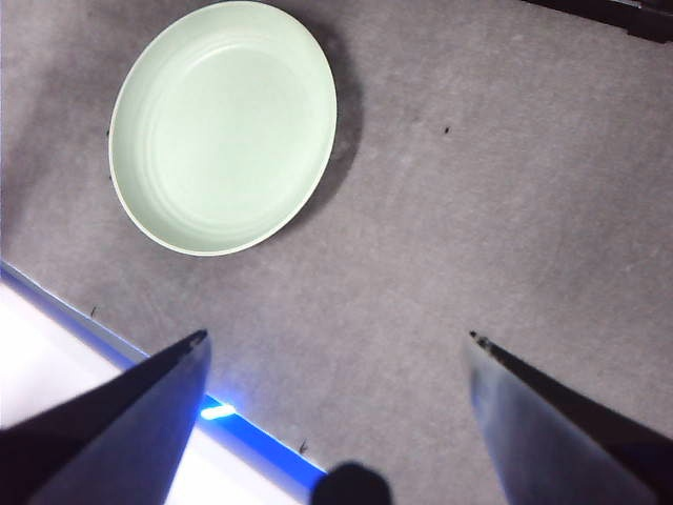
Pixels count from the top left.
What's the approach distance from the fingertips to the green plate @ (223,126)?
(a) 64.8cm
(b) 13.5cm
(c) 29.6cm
c
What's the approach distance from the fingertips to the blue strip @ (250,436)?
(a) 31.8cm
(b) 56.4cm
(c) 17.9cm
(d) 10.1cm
c
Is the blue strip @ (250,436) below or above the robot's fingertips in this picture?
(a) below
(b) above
a
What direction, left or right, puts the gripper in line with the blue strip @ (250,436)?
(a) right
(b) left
b
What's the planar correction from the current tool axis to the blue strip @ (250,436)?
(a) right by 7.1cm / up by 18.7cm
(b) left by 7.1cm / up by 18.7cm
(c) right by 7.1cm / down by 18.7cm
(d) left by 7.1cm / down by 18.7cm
d
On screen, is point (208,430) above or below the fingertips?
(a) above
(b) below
b
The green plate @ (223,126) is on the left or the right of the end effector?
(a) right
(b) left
b
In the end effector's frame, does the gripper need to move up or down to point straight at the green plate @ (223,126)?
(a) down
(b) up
b
